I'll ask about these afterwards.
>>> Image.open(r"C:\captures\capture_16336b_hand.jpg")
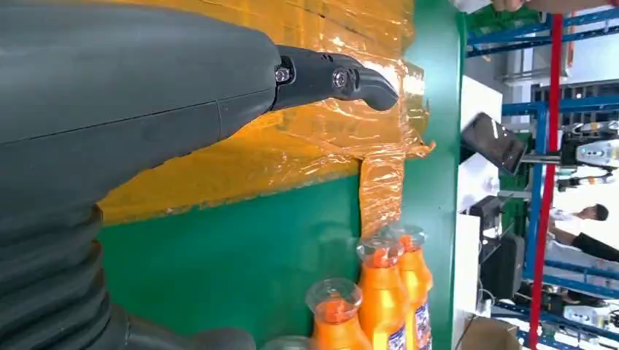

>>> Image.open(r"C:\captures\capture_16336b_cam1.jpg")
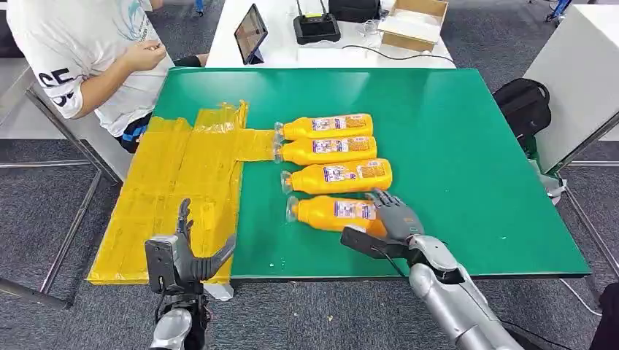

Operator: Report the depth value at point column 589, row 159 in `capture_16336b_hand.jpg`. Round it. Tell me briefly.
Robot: Close to 3.0 m.
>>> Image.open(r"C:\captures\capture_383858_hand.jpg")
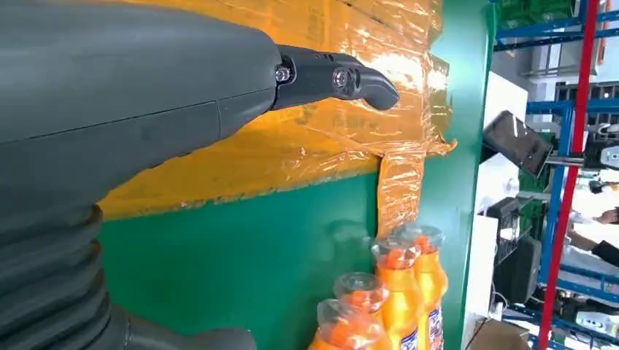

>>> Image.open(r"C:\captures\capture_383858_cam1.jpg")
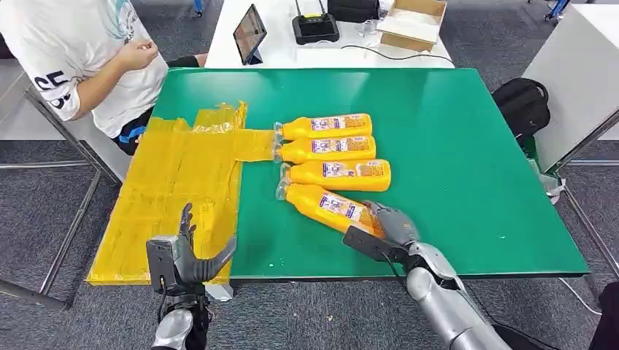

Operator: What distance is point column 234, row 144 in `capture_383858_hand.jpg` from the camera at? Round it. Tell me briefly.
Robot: Somewhere near 0.3 m.
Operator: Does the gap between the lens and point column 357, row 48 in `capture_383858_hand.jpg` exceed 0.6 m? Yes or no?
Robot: No.
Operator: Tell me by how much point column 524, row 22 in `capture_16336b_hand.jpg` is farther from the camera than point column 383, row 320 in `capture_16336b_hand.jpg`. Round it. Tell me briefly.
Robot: Roughly 1.7 m farther from the camera.
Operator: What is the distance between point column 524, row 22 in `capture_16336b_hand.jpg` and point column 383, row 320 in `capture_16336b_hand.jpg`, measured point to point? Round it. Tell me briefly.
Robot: Best guess: 2.4 m.
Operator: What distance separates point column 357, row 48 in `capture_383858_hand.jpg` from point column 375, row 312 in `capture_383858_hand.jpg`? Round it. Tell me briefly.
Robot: About 0.3 m.
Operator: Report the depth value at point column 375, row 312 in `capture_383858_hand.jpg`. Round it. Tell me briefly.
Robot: Close to 0.3 m.
